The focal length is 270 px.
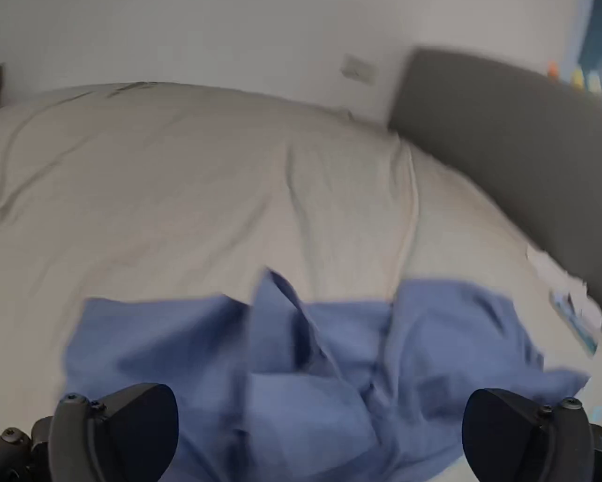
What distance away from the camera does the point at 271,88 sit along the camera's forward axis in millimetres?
1175

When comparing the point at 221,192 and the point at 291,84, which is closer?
the point at 221,192

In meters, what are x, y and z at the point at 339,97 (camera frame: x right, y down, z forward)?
(0.186, -0.751, 1.263)

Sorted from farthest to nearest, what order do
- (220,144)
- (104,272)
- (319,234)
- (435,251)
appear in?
(220,144) → (435,251) → (319,234) → (104,272)

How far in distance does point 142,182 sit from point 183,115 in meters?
0.362

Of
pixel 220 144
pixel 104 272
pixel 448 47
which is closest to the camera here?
pixel 104 272

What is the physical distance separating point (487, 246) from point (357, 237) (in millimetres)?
392

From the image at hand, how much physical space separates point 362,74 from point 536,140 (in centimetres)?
93.0

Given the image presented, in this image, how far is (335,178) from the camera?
1.689 ft

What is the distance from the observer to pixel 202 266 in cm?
24.3

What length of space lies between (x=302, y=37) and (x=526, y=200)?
3.787 ft

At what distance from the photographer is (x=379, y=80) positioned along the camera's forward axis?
1.227m

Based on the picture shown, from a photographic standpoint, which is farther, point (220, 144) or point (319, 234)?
point (220, 144)

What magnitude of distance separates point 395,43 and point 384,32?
88mm

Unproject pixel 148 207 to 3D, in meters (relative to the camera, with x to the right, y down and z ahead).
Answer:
(-0.181, -0.041, 0.285)

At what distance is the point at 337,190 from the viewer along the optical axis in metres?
0.472

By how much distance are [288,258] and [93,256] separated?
0.203 m

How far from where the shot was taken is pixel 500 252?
0.532 m

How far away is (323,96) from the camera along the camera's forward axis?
124.6 cm

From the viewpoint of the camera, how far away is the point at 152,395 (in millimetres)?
68

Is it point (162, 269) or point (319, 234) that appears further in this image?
point (319, 234)

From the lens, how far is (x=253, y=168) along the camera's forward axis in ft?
1.451

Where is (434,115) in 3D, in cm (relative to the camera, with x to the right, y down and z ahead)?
(57.6, -56.4, 99.9)
